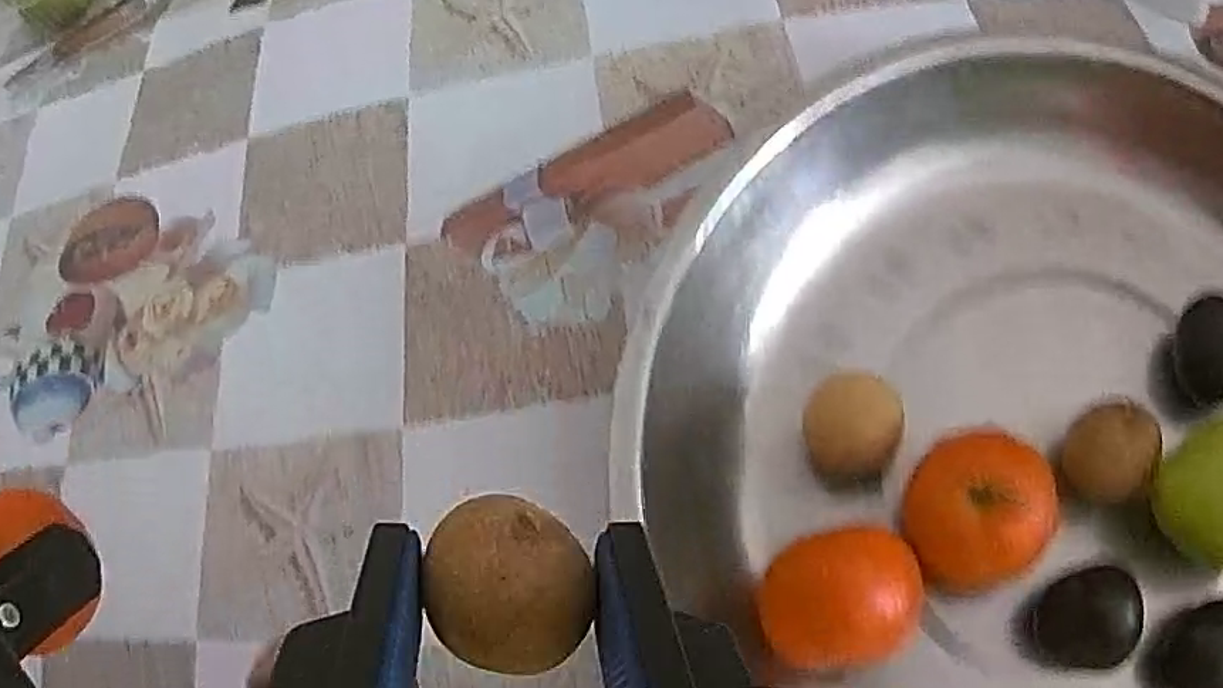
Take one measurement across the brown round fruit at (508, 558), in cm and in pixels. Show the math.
Real size ≈ 2.6 cm
Edges: (508, 495), (508, 675)
Size in the image = 675 - 495 = 180 px
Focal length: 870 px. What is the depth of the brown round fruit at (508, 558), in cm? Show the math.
Distance from the camera = focal length * real size / size in the image = 870 * 2.6 / 180 = 12.6 cm
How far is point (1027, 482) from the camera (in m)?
0.16
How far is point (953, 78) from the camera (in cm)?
21.4
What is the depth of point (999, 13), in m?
0.25
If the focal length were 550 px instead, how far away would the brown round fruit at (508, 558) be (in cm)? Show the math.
Distance from the camera = focal length * real size / size in the image = 550 * 2.6 / 180 = 7.9 cm
